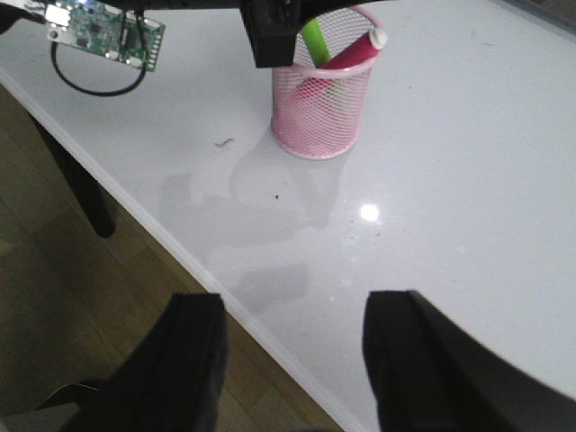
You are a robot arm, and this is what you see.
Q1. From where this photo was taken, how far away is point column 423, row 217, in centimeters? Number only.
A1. 36.3

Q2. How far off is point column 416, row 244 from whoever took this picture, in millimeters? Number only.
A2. 350

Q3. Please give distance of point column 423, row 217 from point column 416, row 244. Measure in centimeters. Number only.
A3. 2.7

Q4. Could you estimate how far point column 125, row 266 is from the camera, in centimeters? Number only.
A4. 119.6

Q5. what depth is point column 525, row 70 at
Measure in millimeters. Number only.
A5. 464

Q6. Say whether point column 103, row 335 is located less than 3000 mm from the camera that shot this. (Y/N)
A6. Y.

